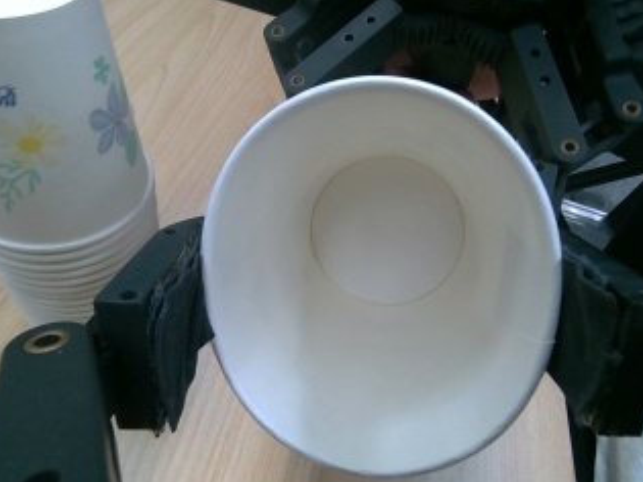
(1) Find the distance between the cup at x=382, y=272 and the camera.
Solution: about 14.0 cm
(2) the depth at point x=43, y=278?
Solution: about 17.1 cm
(3) Which is further into the scene, point x=107, y=66 or point x=70, y=331?
Solution: point x=107, y=66
(4) From this vantage point, how far off is point x=125, y=115?
Solution: about 15.5 cm
